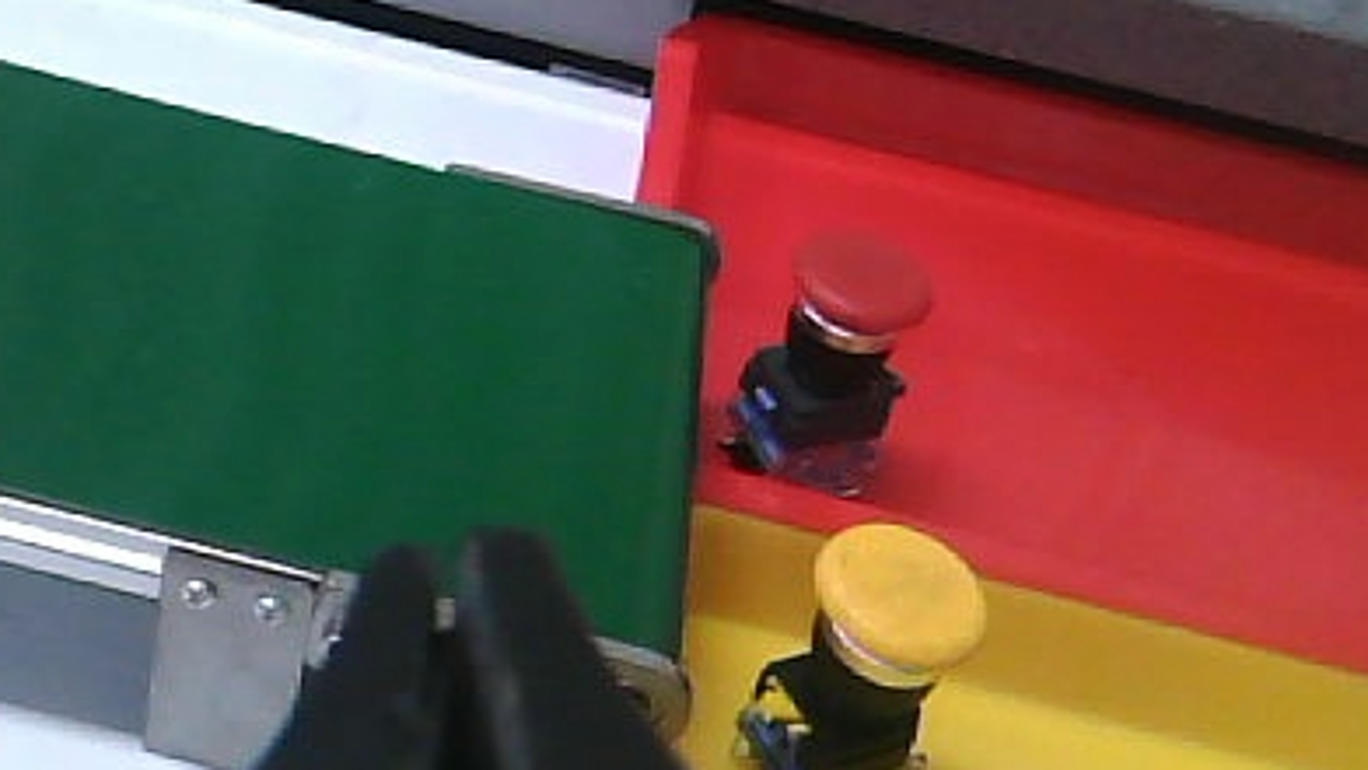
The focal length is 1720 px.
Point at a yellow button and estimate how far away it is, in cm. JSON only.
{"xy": [900, 596], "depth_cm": 37.4}
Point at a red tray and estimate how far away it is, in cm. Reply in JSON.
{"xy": [1243, 386], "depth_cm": 57.3}
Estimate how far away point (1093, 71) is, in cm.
60.6
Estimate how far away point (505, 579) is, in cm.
10.6
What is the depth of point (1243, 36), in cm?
58.6
